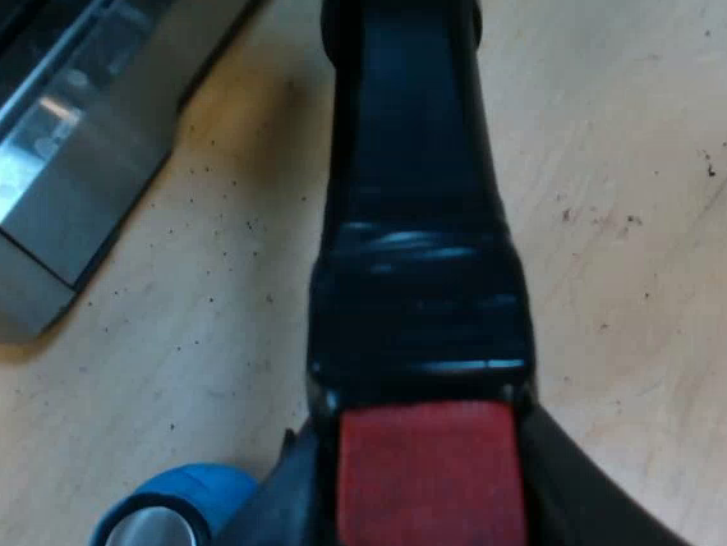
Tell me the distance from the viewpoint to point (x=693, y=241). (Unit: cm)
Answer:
approximately 26.1 centimetres
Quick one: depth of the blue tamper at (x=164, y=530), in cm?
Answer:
approximately 15.4 centimetres
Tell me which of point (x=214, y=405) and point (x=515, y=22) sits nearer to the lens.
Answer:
point (x=214, y=405)
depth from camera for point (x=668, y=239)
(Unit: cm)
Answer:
approximately 26.1 centimetres
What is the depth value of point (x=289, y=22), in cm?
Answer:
approximately 28.6 centimetres
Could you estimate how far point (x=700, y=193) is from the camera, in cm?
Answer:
approximately 26.8 centimetres
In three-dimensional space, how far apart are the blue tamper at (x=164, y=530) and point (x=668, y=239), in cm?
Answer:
approximately 18.8 centimetres
